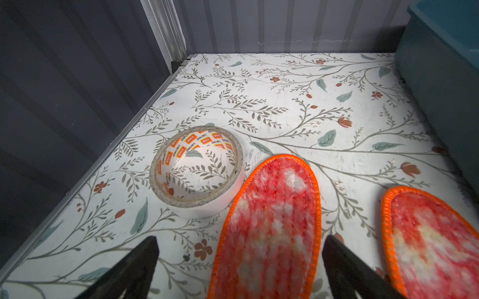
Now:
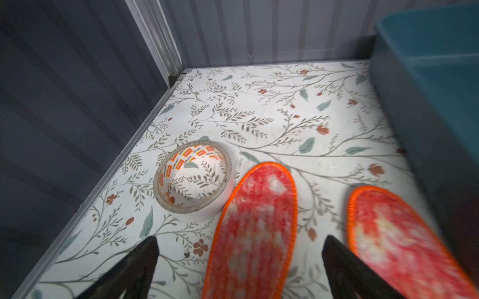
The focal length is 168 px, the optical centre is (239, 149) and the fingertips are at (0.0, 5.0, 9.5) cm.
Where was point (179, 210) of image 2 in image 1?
[180, 203]
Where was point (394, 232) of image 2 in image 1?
[442, 244]
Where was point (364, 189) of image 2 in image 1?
[400, 190]
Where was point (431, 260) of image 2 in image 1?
out of view
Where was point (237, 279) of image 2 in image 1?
[249, 291]
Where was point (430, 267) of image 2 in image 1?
out of view
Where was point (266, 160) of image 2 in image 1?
[280, 152]
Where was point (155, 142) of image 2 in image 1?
[154, 127]
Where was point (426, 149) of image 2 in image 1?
out of view
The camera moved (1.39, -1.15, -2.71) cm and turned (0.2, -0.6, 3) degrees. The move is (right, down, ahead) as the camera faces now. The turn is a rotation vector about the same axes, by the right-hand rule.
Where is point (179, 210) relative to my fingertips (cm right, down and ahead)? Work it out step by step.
Match in image 1: (180, 203)
Lens distortion: small
Without the rotation = (180, 203) rotated by (-0.2, 0.6, -3) degrees = (185, 206)
Shift in x = 185 - 179 = 6 px, too small to triangulate
Depth by eye ~ 16.4 cm
Right of the camera ~ -5.8 cm
Down from the camera ~ 5.6 cm
Offset = (right, down, depth) - fingertips = (-5.8, 5.6, 16.4) - (0.0, 5.0, 9.5) = (-5.8, 0.6, 6.9) cm
If I closed now, would that point be between the fingertips? no
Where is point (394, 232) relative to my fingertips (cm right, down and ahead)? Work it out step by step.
Match in image 1: (442, 244)
Lens distortion: small
Without the rotation = (442, 244) rotated by (-0.2, 0.6, -3) degrees = (452, 235)
Shift in x = 452 - 394 = 58 px
Pixels from centre = 452 - 239 = 213 px
Depth = (focal length * move right - pixels from centre * move ahead) / shift = (168 * 1.39 - 213 * (-2.71)) / 58 = (233.52 - (-577.23)) / 58 = 810.75 / 58 = 14.0 cm
Right of the camera ~ 13.0 cm
Down from the camera ~ 6.5 cm
Offset = (right, down, depth) - fingertips = (13.0, 6.5, 14.0) - (0.0, 5.0, 9.5) = (13.0, 1.5, 4.5) cm
If I closed now, would that point be between the fingertips? no
